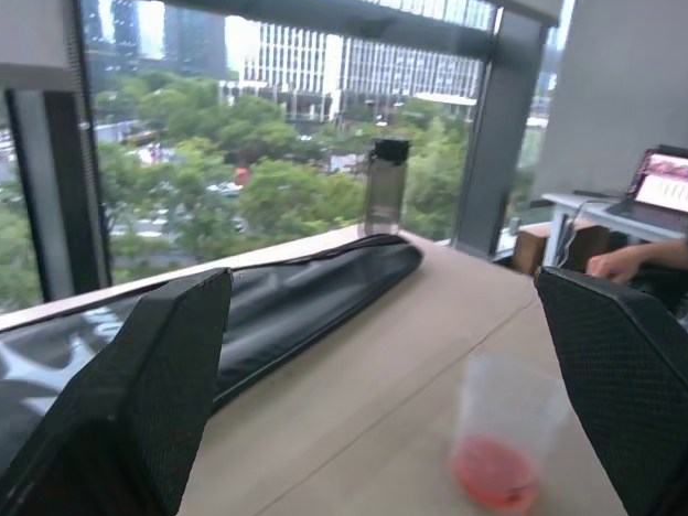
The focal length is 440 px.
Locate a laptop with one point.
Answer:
(667, 182)

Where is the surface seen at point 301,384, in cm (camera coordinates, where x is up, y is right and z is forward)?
(-12.3, -4.1, 42.3)

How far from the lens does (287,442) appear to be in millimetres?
356

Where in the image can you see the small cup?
[500,444]

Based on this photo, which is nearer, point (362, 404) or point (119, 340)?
point (119, 340)

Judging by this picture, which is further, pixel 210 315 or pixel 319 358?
pixel 319 358

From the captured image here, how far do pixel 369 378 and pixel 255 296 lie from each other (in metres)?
0.162

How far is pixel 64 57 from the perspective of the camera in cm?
64.0

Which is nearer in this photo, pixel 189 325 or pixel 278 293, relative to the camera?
pixel 189 325

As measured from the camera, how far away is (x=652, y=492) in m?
0.065

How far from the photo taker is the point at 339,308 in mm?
512

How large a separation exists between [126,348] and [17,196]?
971 millimetres

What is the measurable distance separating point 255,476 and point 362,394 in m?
0.133

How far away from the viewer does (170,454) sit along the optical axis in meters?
0.069

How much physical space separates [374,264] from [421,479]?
0.341 metres

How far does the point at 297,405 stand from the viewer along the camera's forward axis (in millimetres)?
398

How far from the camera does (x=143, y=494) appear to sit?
0.206ft

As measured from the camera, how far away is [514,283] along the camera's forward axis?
0.700 m

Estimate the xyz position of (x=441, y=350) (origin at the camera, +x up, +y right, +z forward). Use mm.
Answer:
(-107, 112, 502)
